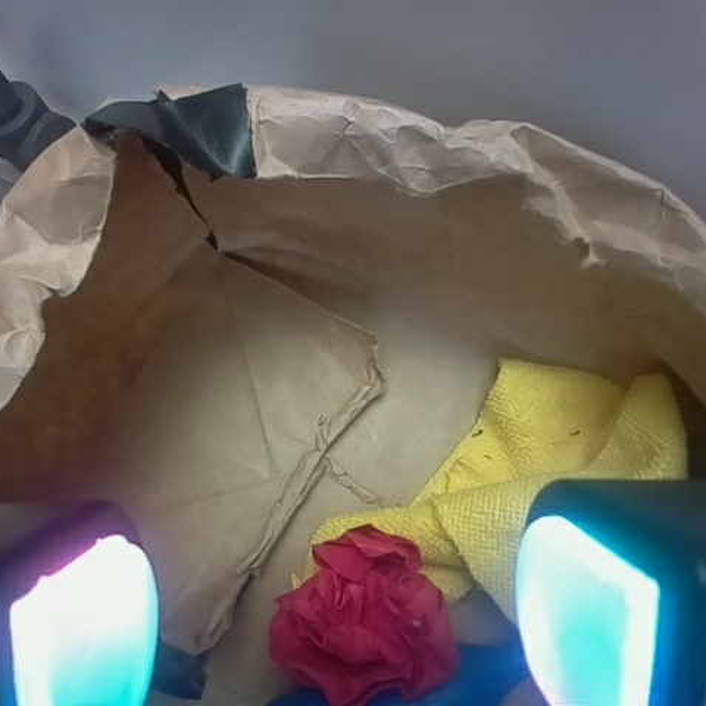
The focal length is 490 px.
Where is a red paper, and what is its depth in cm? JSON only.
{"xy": [365, 631], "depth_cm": 14.4}
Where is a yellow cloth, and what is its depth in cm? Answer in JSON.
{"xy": [552, 422], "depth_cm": 18.5}
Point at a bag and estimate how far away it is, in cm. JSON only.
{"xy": [250, 353], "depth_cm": 21.7}
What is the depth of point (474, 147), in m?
0.121
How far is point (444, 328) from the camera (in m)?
0.207
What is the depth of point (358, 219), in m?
0.183
